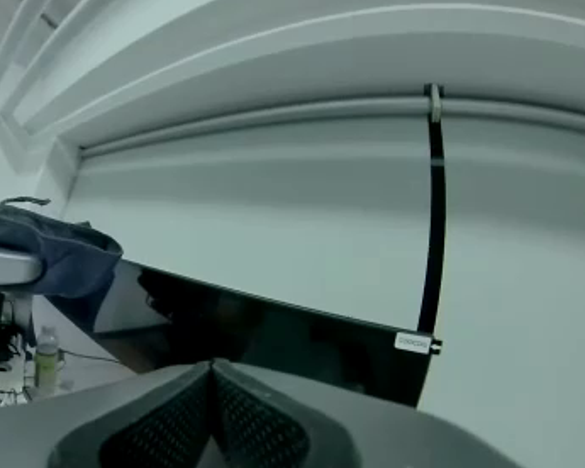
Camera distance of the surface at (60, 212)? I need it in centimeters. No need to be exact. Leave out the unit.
108
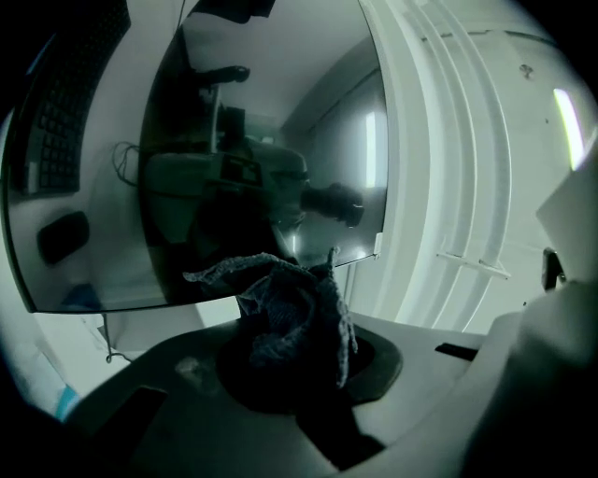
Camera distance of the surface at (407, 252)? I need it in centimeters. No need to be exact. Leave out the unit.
72
